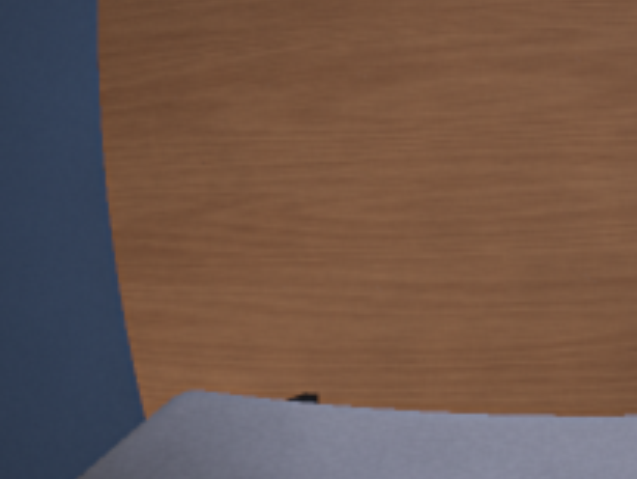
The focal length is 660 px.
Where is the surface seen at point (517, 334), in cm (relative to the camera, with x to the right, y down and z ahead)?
(16.3, 8.1, 52.5)

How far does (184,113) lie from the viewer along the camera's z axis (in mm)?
588

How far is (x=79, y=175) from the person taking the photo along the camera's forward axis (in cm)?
169.1

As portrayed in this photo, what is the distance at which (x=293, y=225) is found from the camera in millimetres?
572

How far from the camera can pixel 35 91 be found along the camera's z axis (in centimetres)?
170.2

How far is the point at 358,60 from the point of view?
52.8 cm

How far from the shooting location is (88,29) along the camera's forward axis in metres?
1.615

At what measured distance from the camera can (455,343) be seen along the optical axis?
544 millimetres

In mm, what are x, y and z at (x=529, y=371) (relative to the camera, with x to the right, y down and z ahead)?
(175, 114, 528)

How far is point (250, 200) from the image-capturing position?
58.1cm

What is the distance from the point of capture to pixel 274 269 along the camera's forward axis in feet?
1.918
